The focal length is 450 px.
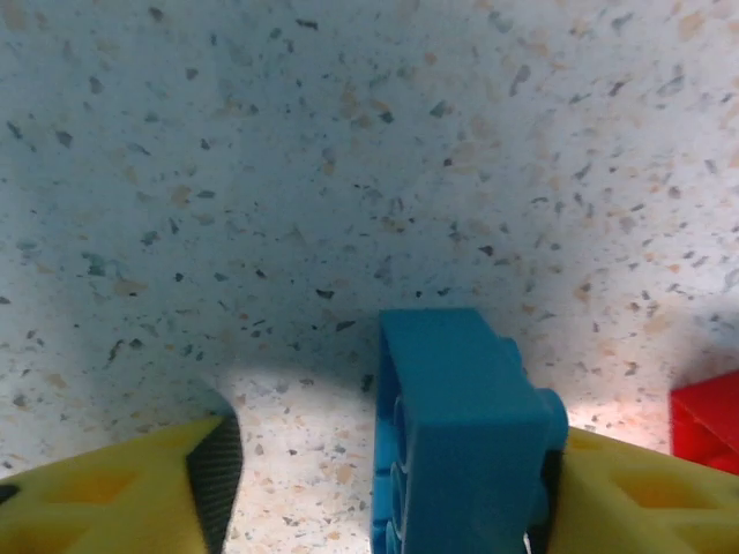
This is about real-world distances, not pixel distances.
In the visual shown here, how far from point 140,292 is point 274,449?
4.3 centimetres

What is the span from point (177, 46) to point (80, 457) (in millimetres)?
65

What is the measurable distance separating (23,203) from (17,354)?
29mm

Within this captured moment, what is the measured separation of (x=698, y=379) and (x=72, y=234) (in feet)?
0.432

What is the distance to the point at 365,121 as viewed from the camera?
2.85 inches

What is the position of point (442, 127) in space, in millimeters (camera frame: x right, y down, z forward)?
(12, -25, 74)

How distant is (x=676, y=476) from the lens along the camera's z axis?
66 mm

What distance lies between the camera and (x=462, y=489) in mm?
64

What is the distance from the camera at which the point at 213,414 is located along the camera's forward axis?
0.090m

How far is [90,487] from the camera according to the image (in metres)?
0.068

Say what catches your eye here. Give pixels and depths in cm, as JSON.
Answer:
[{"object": "table", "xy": [346, 173], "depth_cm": 7.5}, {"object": "blue lego", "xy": [462, 427], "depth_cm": 5.9}]

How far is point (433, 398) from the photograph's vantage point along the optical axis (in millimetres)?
62

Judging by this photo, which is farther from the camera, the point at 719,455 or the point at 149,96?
the point at 719,455

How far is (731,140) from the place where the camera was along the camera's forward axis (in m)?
0.081

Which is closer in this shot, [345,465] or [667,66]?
[667,66]

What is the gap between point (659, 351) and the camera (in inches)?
3.85

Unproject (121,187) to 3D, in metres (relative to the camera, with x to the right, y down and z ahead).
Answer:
(-0.040, -0.014, 0.072)

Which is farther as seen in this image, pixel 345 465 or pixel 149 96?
pixel 345 465
